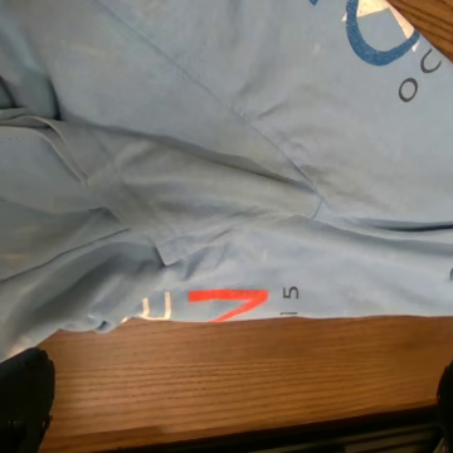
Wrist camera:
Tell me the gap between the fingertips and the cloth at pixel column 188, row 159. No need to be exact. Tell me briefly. Close to 137 mm.
